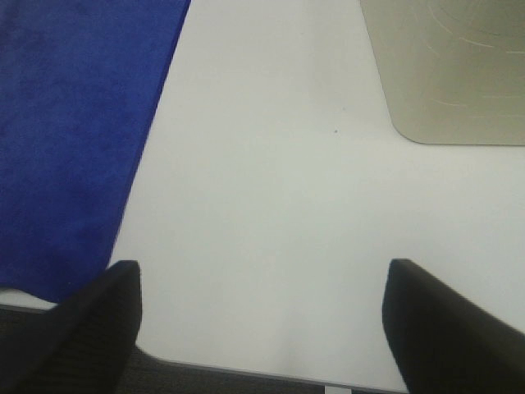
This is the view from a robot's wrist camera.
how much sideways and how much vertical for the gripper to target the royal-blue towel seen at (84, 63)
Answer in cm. 17.7 centimeters to the left and 3.5 centimeters up, then it's aligned.
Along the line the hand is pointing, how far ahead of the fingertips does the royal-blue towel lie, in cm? I'd say 34.8 centimeters.
